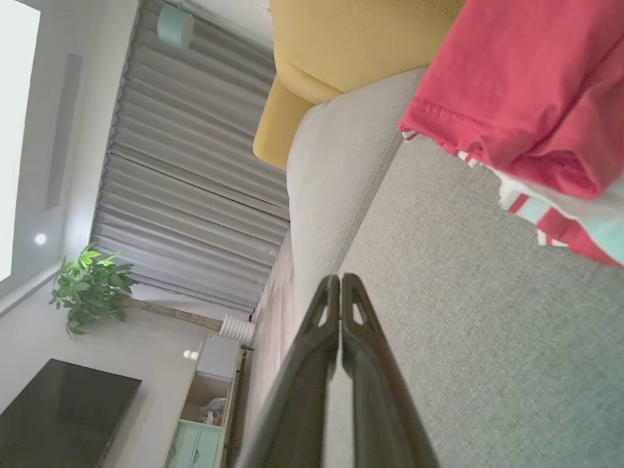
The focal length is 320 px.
Depth reading at point x=69, y=51, in m? Answer: 2.91 m
Please compute the straight-line distance between point x=261, y=256 and point x=158, y=85. I need it in m. Answer: 2.07 m
Compute the depth of point x=221, y=114 in camera coordinates. I need it in m. Answer: 3.51 m
How far from the camera would you say point x=261, y=256 is, in m? Answer: 4.02 m
